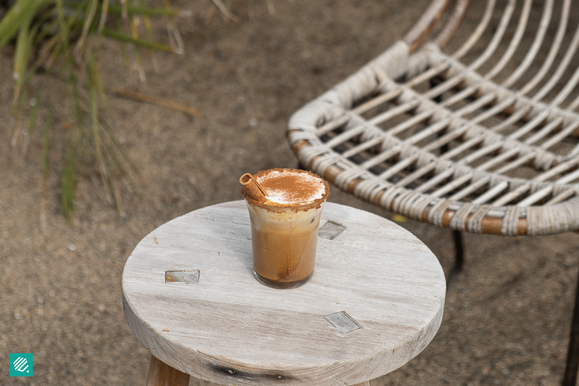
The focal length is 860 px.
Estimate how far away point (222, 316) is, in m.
0.870
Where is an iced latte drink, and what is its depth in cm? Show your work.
Location: (284, 224)
Edges: (284, 170), (284, 287)
Span in pixels = 287 - 170 = 117 px
Real span: about 12.0 cm
Distance = focal length * real span / span in pixels = 860 * 12.0 / 117 = 88.2 cm
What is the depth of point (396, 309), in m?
0.885
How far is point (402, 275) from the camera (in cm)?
92.9
